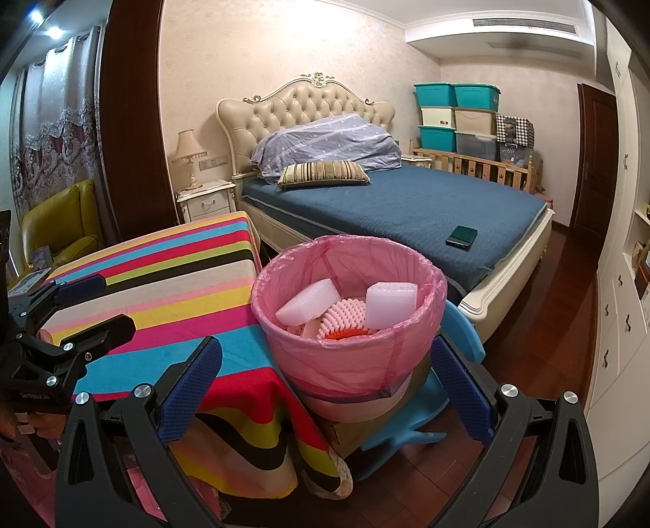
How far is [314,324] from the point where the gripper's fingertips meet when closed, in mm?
236

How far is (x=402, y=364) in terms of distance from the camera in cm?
24.0

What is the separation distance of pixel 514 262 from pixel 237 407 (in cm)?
99.3

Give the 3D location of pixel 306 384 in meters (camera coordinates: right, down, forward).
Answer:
(-0.024, 0.132, 0.262)

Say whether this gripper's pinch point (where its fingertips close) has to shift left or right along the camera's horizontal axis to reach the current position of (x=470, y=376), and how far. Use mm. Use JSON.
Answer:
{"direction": "right", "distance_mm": 51}

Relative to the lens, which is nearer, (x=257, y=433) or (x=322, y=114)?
(x=257, y=433)

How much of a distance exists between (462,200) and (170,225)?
141.9cm

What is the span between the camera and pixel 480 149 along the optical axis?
2392 mm

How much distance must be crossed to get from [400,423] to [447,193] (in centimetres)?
121.1

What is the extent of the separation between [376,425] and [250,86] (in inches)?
100.88

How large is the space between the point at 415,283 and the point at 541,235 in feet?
4.389

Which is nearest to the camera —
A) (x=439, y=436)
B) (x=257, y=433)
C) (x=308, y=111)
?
(x=257, y=433)

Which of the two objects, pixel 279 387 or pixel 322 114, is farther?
pixel 322 114

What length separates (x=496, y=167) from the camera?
2.301 metres

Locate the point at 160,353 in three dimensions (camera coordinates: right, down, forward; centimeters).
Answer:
(-19.7, 10.2, 23.6)

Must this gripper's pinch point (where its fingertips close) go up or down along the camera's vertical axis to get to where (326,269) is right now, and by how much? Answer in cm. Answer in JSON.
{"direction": "up", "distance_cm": 3.3}

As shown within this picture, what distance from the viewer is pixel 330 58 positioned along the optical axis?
2.051 meters

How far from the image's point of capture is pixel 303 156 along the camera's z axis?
1755 millimetres

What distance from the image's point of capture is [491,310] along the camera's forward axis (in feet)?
2.084

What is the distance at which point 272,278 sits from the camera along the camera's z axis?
35.5 cm

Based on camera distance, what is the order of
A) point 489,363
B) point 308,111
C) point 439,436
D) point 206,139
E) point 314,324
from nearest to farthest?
point 314,324, point 439,436, point 489,363, point 206,139, point 308,111

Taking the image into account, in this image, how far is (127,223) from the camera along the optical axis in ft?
2.575

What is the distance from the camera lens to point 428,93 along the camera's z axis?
8.533 ft

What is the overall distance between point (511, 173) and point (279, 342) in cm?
311.3

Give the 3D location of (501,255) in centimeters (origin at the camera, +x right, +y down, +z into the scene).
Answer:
(60.2, -4.4, 71.7)

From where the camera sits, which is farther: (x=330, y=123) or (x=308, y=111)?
(x=308, y=111)

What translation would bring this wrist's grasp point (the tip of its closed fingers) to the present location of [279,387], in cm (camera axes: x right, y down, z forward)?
(-4.8, 8.2, 9.7)
